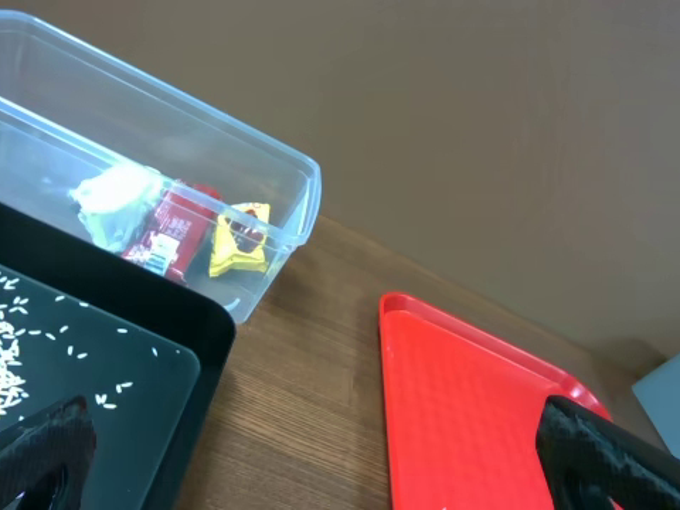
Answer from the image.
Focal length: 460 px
viewer distance to point 242,262 = 323 mm
point 262,276 → point 584,478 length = 269 mm
farther object (point 217,242 | point 584,478) = Point 217,242
dist point 350,335 to point 505,67 = 351 mm
